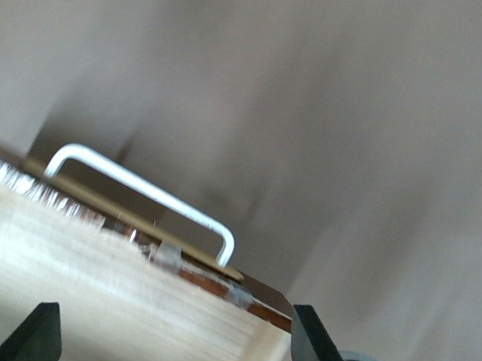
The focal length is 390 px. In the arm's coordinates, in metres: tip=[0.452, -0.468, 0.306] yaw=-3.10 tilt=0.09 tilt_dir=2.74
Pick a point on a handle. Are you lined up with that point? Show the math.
Handle: pixel (91, 158)
Going straight down, the gripper lands at: (172, 184)
Offset right in the image ~ -0.075 m
Offset up in the image ~ 0.044 m
Image right, in the arm's axes = (cos(yaw), sin(yaw)) = (cos(-3.10), sin(-3.10)) = (-0.999, -0.042)
Image up, in the arm's axes = (-sin(yaw), cos(yaw)) = (0.042, -0.999)
Move = offset right * image right + offset up * image up = -0.075 * (-0.999, -0.042) + 0.044 * (0.042, -0.999) = (0.077, -0.041) m
New position = tip + move = (0.452, -0.468) + (0.077, -0.041) = (0.529, -0.509) m
Distance to move = sqrt(0.077**2 + (-0.041)**2) = 0.087 m
Lined up (within 0.02 m)? 0.087 >= 0.02, so no
